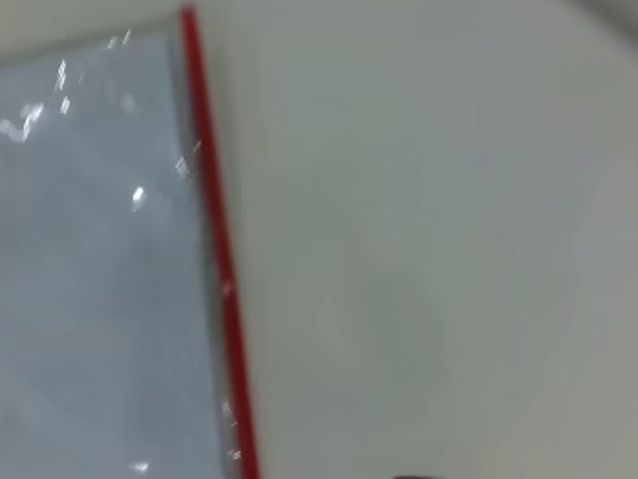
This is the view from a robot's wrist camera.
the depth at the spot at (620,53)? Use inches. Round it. 24 in.
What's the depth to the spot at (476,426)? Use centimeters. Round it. 55 cm.
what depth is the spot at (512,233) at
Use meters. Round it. 0.58 m.
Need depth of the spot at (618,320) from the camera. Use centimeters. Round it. 57 cm.
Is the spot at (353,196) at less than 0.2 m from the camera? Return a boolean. False
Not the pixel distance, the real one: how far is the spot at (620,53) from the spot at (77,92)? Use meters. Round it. 0.29 m.
